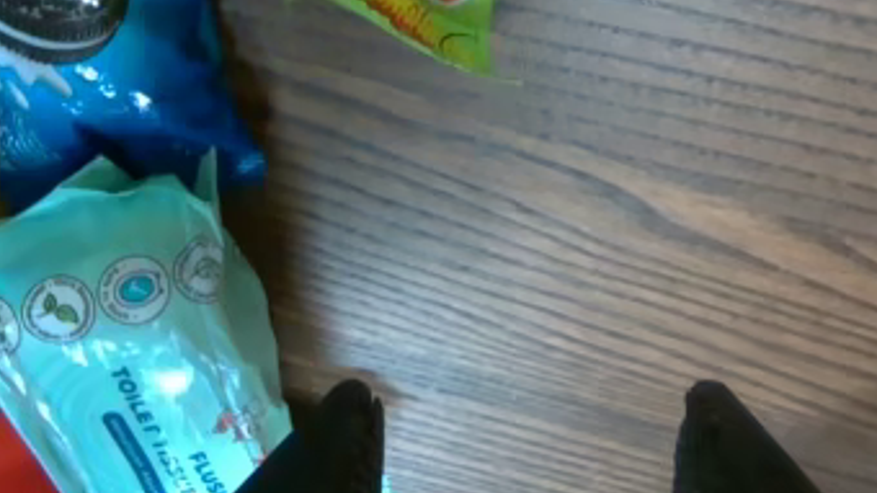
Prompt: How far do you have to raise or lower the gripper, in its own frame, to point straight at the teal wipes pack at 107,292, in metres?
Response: 0.035 m down

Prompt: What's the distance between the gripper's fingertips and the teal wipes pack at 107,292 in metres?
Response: 0.116 m

